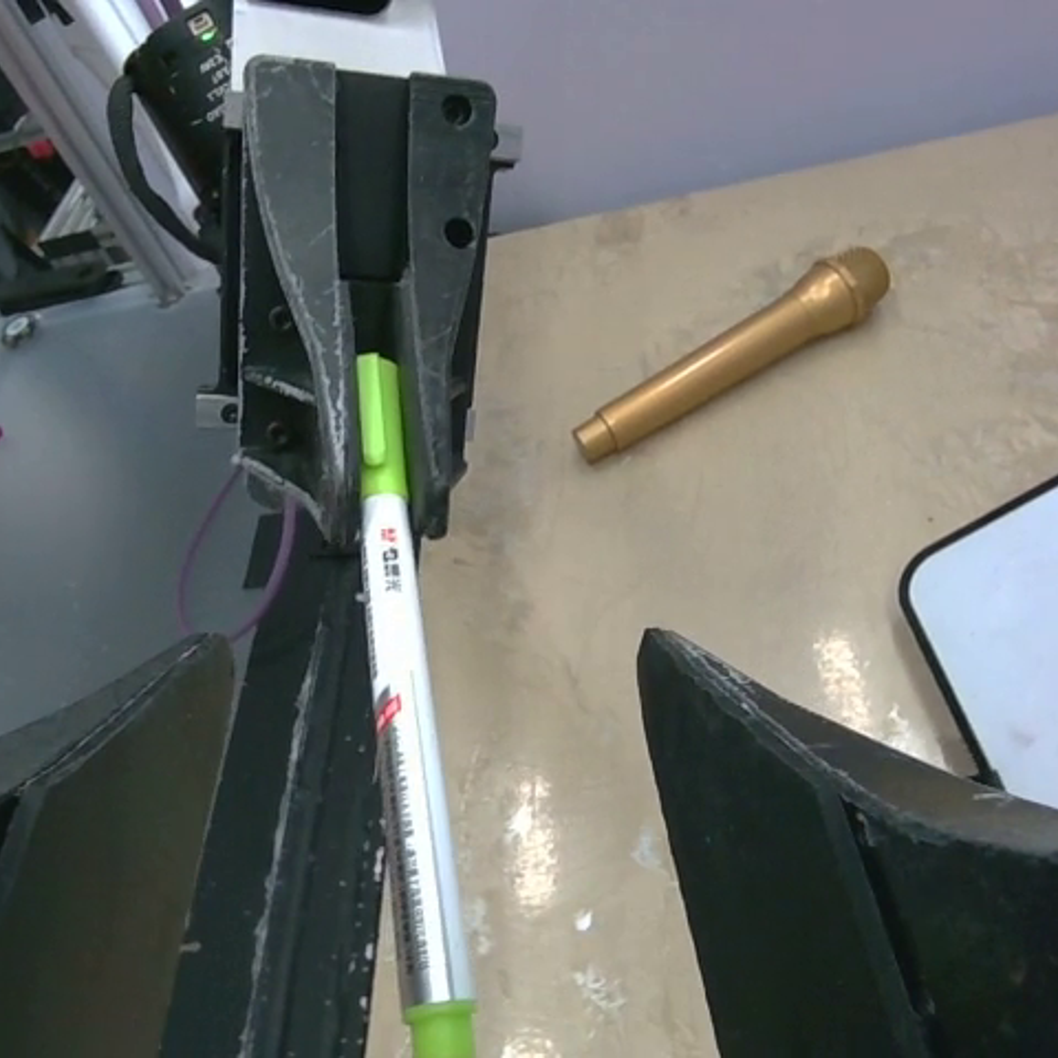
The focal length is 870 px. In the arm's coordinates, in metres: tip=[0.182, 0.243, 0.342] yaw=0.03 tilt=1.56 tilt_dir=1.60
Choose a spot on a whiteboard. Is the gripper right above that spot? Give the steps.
Whiteboard: at (1012, 605)
Where the gripper would land: (436, 652)
Offset right in the picture ~ 0.197 m
Offset up in the picture ~ 0.147 m
Picture right, in the arm's axes = (cos(yaw), sin(yaw)) = (cos(0.03), sin(0.03)) = (1.000, 0.030)
Picture up, in the arm's axes = (-sin(yaw), cos(yaw)) = (-0.030, 1.000)
Move = offset right * picture right + offset up * picture up = 0.197 * (1.000, 0.030) + 0.147 * (-0.030, 1.000) = (0.193, 0.153) m
New position = tip + move = (0.182, 0.243) + (0.193, 0.153) = (0.375, 0.396) m
Length of the move = sqrt(0.193**2 + 0.153**2) = 0.246 m
Lined up (within 0.02 m)? 0.246 >= 0.02, so no
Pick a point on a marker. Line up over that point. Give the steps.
Marker: at (435, 975)
Where the gripper would land: (436, 652)
Offset right in the picture ~ -0.001 m
Offset up in the picture ~ -0.051 m
Picture right, in the arm's axes = (cos(yaw), sin(yaw)) = (cos(0.03), sin(0.03)) = (1.000, 0.030)
Picture up, in the arm's axes = (-sin(yaw), cos(yaw)) = (-0.030, 1.000)
Move = offset right * picture right + offset up * picture up = -0.001 * (1.000, 0.030) + (-0.051) * (-0.030, 1.000) = (0.001, -0.051) m
New position = tip + move = (0.182, 0.243) + (0.001, -0.051) = (0.183, 0.192) m
Length of the move = sqrt(0.001**2 + (-0.051)**2) = 0.051 m
Lined up to begin with (within 0.02 m)? 0.051 >= 0.02, so no
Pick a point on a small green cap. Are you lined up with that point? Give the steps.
Small green cap: at (439, 1026)
Where the gripper would land: (436, 652)
Offset right in the picture ~ -0.001 m
Offset up in the picture ~ -0.057 m
Picture right, in the arm's axes = (cos(yaw), sin(yaw)) = (cos(0.03), sin(0.03)) = (1.000, 0.030)
Picture up, in the arm's axes = (-sin(yaw), cos(yaw)) = (-0.030, 1.000)
Move = offset right * picture right + offset up * picture up = -0.001 * (1.000, 0.030) + (-0.057) * (-0.030, 1.000) = (0.001, -0.057) m
New position = tip + move = (0.182, 0.243) + (0.001, -0.057) = (0.183, 0.186) m
Length of the move = sqrt(0.001**2 + (-0.057)**2) = 0.057 m
Lined up (within 0.02 m)? 0.057 >= 0.02, so no
